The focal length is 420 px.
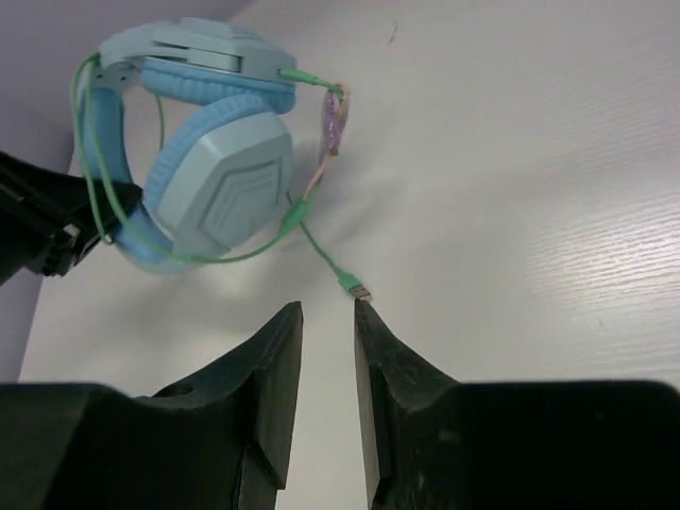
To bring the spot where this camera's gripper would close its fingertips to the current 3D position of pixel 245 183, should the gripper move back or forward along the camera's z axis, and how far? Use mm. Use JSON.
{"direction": "forward", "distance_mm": 118}

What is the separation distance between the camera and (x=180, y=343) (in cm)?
43.5

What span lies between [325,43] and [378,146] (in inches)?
6.66

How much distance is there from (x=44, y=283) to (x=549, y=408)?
81.4 cm

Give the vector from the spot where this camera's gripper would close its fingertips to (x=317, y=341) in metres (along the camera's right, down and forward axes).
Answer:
(-0.015, 0.048, 0.191)

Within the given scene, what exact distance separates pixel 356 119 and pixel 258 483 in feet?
1.170

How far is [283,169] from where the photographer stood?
285 mm

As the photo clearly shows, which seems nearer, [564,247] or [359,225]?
[564,247]

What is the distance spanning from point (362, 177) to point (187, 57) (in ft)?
0.534

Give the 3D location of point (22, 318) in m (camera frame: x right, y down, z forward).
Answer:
(-0.538, 0.101, 0.699)

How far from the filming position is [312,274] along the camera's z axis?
0.363 meters

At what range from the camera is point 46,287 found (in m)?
0.665

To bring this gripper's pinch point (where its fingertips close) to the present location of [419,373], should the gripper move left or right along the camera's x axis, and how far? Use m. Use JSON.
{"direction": "right", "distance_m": 0.021}

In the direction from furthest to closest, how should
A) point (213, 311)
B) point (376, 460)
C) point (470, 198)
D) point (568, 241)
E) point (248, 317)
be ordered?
point (213, 311), point (248, 317), point (470, 198), point (568, 241), point (376, 460)

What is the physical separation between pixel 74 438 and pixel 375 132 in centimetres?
36.5

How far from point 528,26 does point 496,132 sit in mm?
91

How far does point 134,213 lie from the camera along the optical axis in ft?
1.161

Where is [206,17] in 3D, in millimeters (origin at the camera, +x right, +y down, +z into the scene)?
(-196, -349, 602)

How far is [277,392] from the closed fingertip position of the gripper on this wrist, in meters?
0.053

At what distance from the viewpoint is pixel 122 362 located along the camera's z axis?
0.483 meters

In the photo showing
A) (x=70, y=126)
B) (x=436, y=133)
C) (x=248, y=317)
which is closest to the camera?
(x=436, y=133)

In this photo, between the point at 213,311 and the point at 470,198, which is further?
the point at 213,311

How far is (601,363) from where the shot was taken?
22.8 centimetres

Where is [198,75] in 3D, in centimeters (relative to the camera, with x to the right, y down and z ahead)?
(-9.3, -11.7, 26.8)

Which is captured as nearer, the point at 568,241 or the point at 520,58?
the point at 568,241

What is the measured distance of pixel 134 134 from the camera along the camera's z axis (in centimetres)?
65.4

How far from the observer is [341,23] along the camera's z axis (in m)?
0.447
